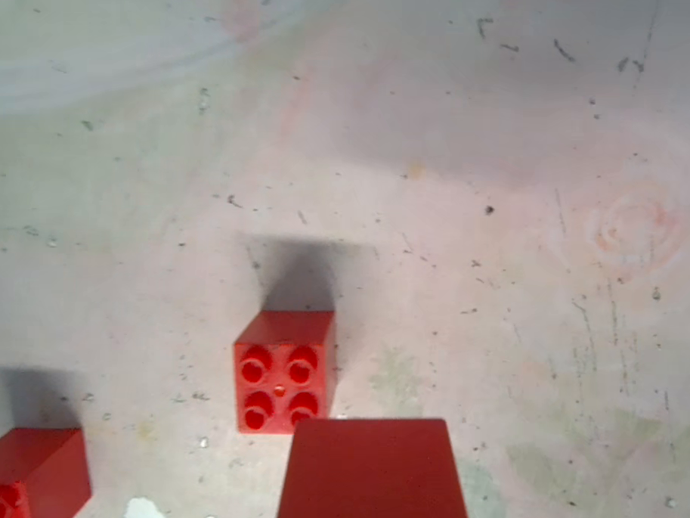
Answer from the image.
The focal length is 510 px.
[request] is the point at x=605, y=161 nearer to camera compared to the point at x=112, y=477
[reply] yes
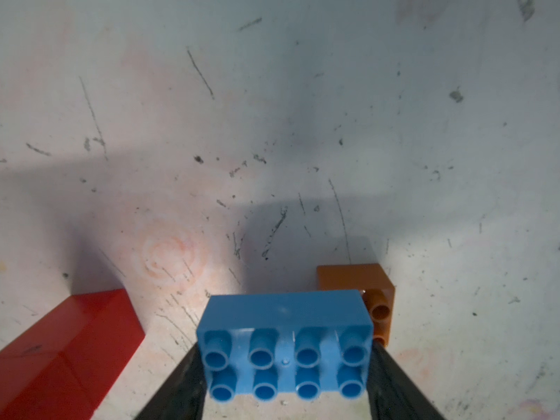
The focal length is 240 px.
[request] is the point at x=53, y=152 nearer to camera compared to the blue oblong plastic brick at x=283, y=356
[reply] no
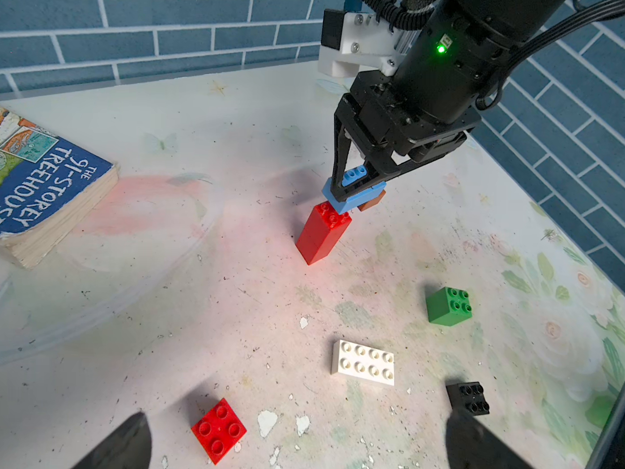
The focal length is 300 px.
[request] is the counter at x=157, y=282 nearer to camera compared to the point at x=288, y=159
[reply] yes
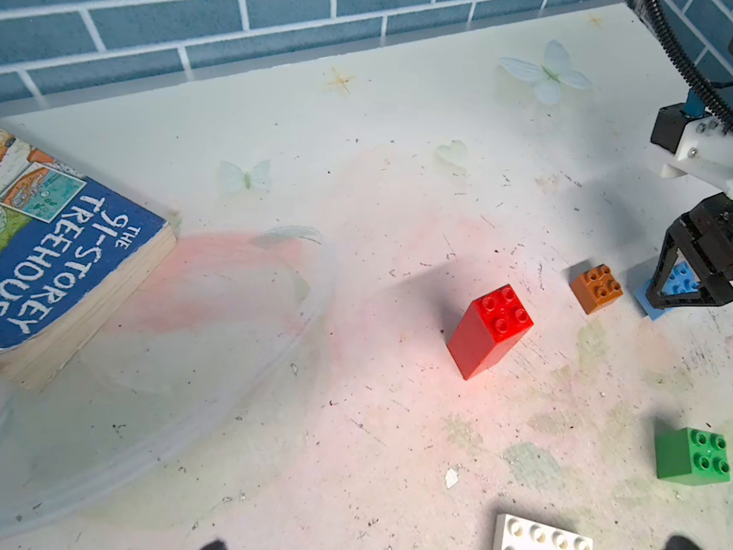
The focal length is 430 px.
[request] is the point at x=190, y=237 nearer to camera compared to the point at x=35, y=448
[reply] no
